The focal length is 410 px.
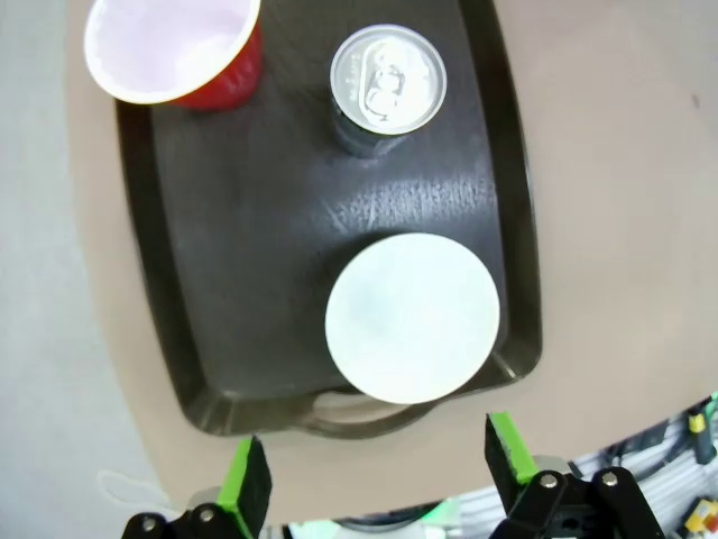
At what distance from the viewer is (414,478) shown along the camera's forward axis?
35.3 cm

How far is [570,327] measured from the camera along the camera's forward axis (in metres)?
0.349

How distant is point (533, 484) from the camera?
0.280ft

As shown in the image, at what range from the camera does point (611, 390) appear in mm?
379

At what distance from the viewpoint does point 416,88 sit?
0.181m

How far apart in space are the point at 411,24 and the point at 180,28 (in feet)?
0.573

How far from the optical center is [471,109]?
0.898ft

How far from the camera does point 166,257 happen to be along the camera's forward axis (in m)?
0.277

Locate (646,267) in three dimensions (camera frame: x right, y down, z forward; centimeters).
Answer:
(31.7, -1.1, 35.5)

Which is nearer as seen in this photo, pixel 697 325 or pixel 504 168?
pixel 504 168

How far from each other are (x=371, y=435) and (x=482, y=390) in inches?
3.87

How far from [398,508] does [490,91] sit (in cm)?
38.0

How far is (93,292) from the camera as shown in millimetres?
282

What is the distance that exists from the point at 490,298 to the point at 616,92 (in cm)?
26.7

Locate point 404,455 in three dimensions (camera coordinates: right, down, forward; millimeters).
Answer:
(50, 161, 346)

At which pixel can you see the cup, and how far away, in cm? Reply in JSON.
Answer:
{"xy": [174, 51], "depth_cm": 15.6}

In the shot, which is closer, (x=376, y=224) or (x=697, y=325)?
(x=376, y=224)
